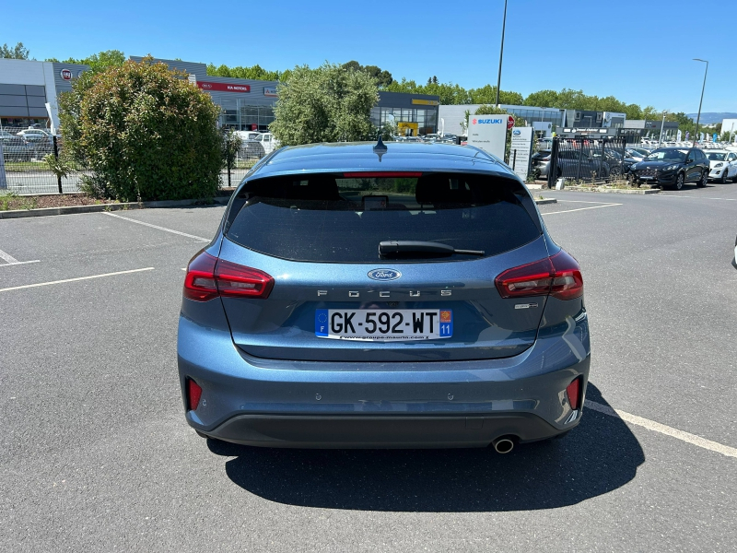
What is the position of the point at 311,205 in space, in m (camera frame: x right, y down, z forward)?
(-0.27, -0.34, 2.75)

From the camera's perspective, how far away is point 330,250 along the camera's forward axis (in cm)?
259

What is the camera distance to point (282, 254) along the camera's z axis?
8.56 feet

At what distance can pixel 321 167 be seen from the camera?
9.27 ft

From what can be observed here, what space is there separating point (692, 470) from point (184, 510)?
8.67ft

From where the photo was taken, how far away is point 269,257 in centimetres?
261

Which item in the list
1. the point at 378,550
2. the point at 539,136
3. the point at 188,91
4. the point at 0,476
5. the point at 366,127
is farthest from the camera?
the point at 539,136

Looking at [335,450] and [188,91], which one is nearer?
[335,450]

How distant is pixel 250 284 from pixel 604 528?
1.96m

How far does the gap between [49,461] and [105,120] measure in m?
12.3

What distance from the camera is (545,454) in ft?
10.7

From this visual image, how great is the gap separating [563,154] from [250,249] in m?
24.8

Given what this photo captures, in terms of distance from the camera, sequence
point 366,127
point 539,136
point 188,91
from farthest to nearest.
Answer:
1. point 539,136
2. point 366,127
3. point 188,91

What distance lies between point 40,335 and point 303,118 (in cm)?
1851

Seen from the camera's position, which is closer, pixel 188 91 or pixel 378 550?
pixel 378 550

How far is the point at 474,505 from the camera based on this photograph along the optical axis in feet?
9.18

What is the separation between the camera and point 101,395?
12.8ft

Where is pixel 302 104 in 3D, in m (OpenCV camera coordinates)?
(-2.58, -6.72, 22.50)

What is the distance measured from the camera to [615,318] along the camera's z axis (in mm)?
5934

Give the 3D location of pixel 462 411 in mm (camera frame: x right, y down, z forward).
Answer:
(413, 590, 2516)

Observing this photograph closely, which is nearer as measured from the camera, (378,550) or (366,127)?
(378,550)

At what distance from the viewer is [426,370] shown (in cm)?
252

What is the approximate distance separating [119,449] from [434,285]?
81.3 inches
